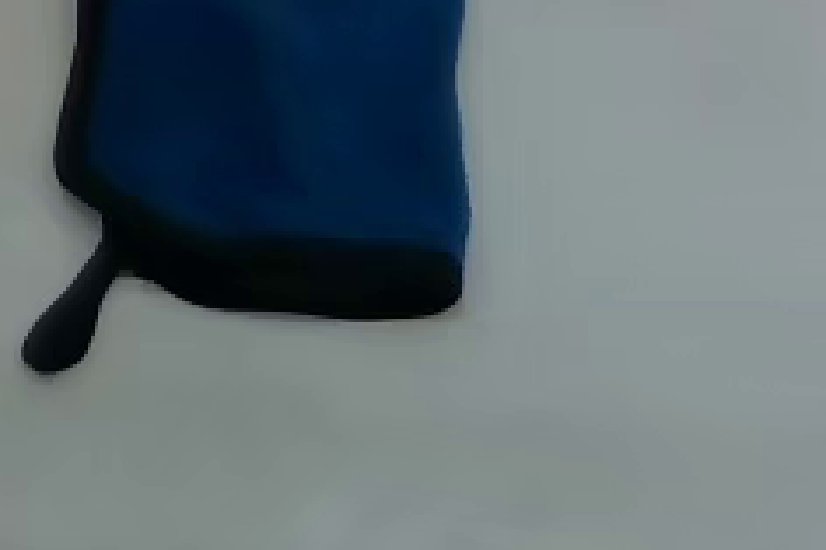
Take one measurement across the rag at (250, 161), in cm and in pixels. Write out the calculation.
Real size ≈ 11.1 cm
Opposite edges: (53, 151), (462, 172)
Size in pixels = √((462 − 53)² + (172 − 151)²) = 410 px
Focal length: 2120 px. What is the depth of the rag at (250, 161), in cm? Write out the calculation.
Distance = focal length × real size ÷ size in pixels = 2120 × 11.1 ÷ 410 = 57.4 cm
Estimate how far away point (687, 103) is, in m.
0.599
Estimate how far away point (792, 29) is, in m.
0.611
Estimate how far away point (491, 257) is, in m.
0.574
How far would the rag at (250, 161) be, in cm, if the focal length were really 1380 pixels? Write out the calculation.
Distance = focal length × real size ÷ size in pixels = 1380 × 11.1 ÷ 410 = 37.4 cm
